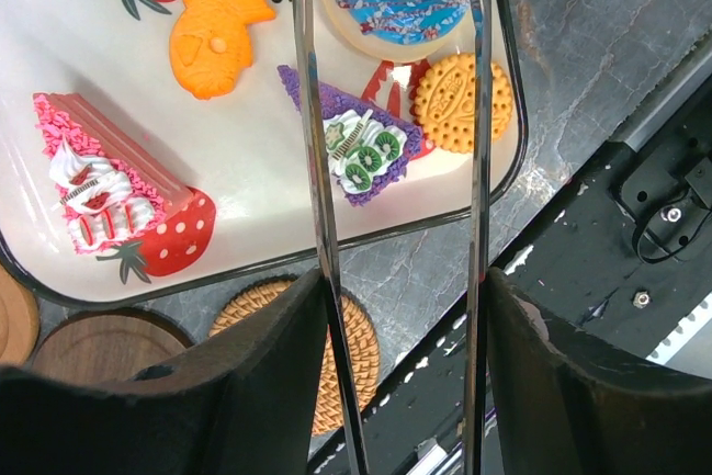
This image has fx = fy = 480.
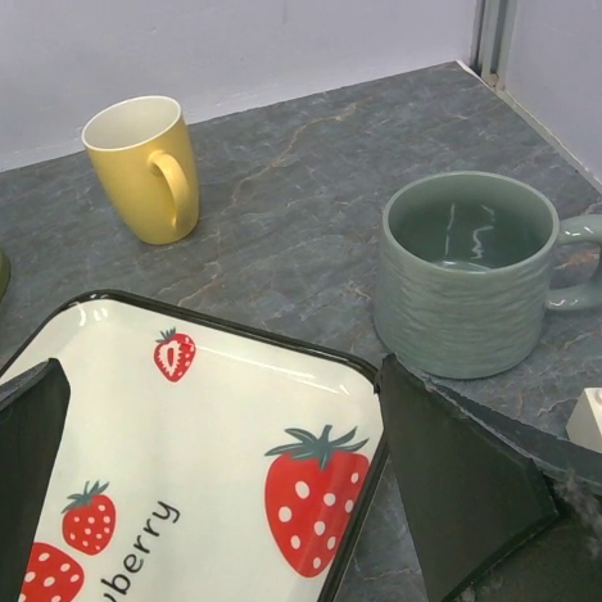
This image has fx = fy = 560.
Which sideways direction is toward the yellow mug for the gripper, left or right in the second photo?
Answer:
left
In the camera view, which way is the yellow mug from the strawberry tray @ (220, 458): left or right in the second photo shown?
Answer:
left
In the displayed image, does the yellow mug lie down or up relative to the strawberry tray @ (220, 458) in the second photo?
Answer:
up
